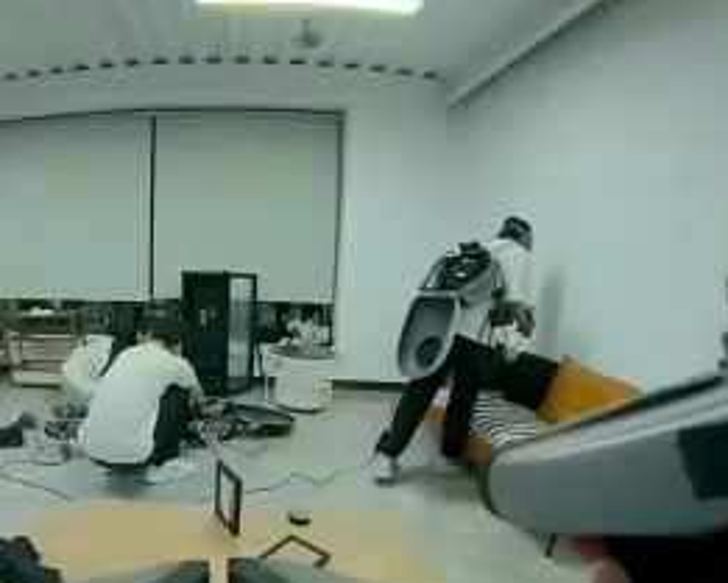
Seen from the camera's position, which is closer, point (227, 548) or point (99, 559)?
point (99, 559)

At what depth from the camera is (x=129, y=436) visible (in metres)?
1.55

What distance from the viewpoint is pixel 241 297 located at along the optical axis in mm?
3340

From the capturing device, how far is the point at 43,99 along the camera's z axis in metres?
3.00

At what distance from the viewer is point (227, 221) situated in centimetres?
374.6

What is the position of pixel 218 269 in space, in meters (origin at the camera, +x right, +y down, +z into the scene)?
(-1.314, -0.235, 3.749)

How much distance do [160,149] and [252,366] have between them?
7.193 feet

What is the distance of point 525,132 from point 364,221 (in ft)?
4.93

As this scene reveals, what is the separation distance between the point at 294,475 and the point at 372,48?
3278 millimetres

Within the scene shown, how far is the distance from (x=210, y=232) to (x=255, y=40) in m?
1.69

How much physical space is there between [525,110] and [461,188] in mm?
1057

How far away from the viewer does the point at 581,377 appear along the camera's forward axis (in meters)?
2.27

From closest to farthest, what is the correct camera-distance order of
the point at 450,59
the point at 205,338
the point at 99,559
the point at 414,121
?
the point at 99,559 < the point at 205,338 < the point at 450,59 < the point at 414,121

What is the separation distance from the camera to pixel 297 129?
12.758 feet

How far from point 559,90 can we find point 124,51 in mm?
3212

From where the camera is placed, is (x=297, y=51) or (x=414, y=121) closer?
(x=297, y=51)

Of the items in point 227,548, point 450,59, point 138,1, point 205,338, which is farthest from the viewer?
point 450,59

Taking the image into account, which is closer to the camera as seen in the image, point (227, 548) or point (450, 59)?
point (227, 548)

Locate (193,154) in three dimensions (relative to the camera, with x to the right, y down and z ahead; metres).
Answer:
(-1.482, -1.311, 3.628)

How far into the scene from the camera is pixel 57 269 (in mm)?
3257

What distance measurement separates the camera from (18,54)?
249.5 cm

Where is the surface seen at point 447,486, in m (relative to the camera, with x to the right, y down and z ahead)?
(0.490, 1.012, 2.164)

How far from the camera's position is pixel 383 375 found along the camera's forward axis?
398.2 centimetres
